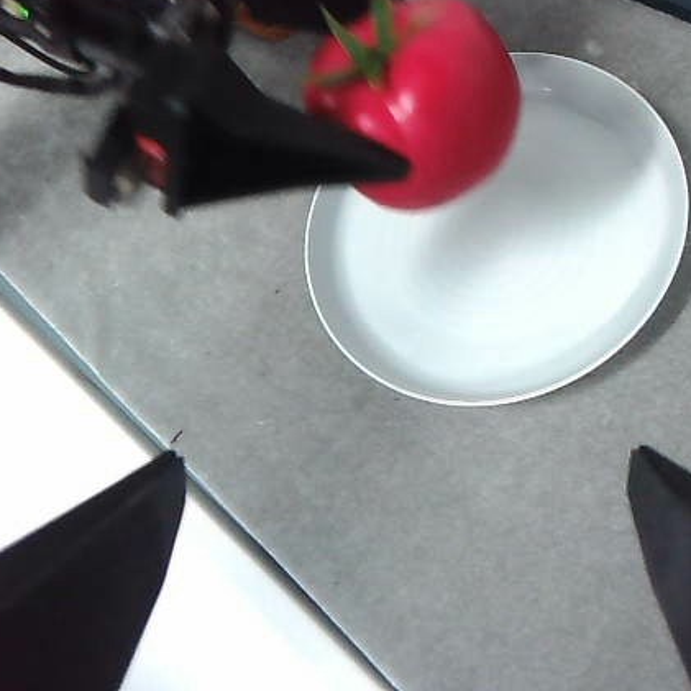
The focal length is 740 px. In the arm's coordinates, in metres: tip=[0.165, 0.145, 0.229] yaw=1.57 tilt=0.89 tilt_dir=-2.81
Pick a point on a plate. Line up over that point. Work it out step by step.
Plate: at (486, 297)
Spot straight below the gripper: (592, 581)
Offset right in the picture ≈ -0.036 m
Offset up in the picture ≈ 0.126 m
Picture right, in the arm's axes = (cos(yaw), sin(yaw)) = (cos(1.57), sin(1.57)) = (0.001, 1.000)
Picture up, in the arm's axes = (-sin(yaw), cos(yaw)) = (-1.000, 0.001)
Move = offset right · picture right + offset up · picture up = -0.036 · (0.001, 1.000) + 0.126 · (-1.000, 0.001) = (-0.126, -0.036) m
Target = tip + move = (0.165, 0.145) + (-0.126, -0.036) = (0.039, 0.109) m
Distance to move = √((-0.126)² + (-0.036)²) = 0.131 m
Already lined up (within 0.02 m)? 0.131 ≥ 0.02, so no
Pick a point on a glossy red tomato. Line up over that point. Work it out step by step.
Glossy red tomato: at (432, 91)
Spot straight below the gripper: (592, 581)
Offset right in the picture ≈ -0.018 m
Offset up in the picture ≈ 0.139 m
Picture right, in the arm's axes = (cos(yaw), sin(yaw)) = (cos(1.57), sin(1.57)) = (0.001, 1.000)
Picture up, in the arm's axes = (-sin(yaw), cos(yaw)) = (-1.000, 0.001)
Move = offset right · picture right + offset up · picture up = -0.018 · (0.001, 1.000) + 0.139 · (-1.000, 0.001) = (-0.139, -0.018) m
Target = tip + move = (0.165, 0.145) + (-0.139, -0.018) = (0.026, 0.127) m
Distance to move = √((-0.139)² + (-0.018)²) = 0.140 m
Already lined up (within 0.02 m)? 0.140 ≥ 0.02, so no
